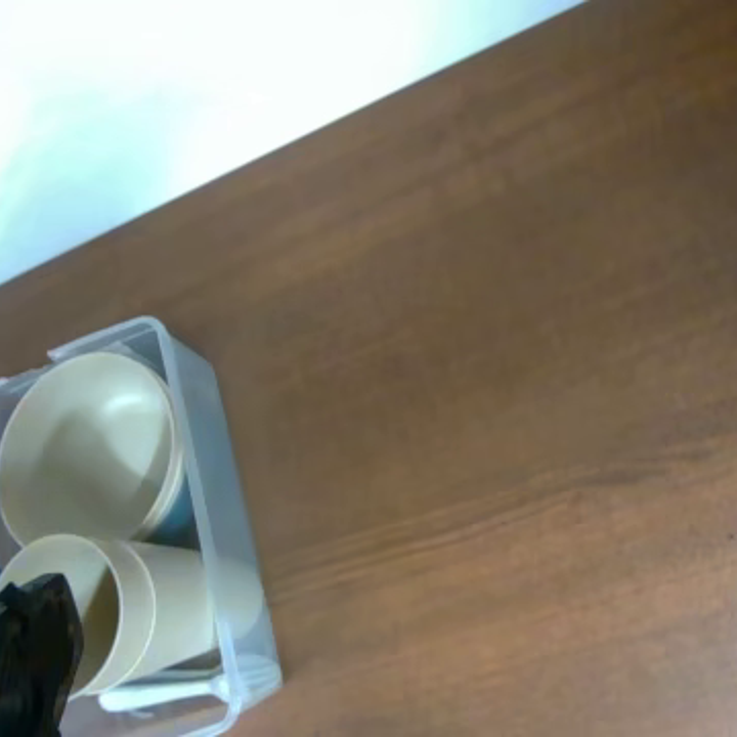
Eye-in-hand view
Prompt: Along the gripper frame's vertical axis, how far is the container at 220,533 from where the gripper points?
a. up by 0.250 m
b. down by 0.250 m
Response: b

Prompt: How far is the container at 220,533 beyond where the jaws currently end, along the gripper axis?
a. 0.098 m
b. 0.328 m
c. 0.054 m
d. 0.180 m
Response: b

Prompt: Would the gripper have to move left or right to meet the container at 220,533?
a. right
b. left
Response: b

